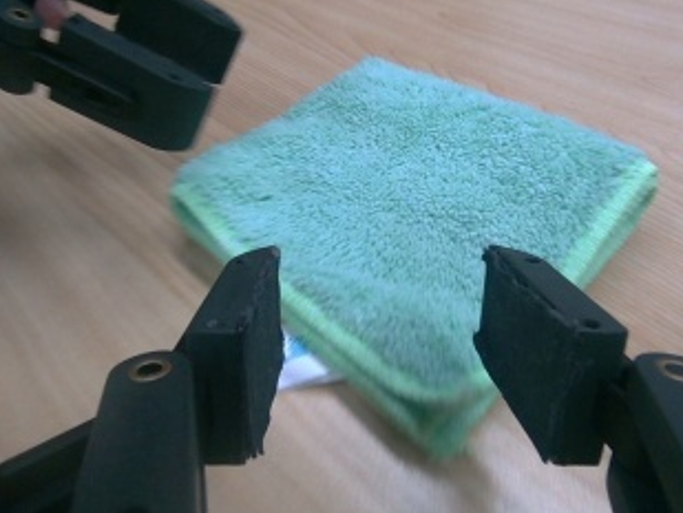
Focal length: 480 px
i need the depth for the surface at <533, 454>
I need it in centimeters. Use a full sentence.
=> The distance from the camera to the surface at <533, 454> is 12.3 cm.
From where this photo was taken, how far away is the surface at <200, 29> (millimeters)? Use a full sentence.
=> Along the camera's viewing axis, the surface at <200, 29> is 165 mm out.
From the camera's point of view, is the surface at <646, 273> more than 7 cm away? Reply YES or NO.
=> YES
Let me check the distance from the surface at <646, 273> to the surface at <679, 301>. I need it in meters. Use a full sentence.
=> In the real scene, the surface at <646, 273> and the surface at <679, 301> are separated by 0.013 m, point to point.
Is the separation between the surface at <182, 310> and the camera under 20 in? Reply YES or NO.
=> YES
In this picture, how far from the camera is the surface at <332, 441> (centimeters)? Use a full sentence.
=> From the lens, the surface at <332, 441> is about 12.9 cm away.
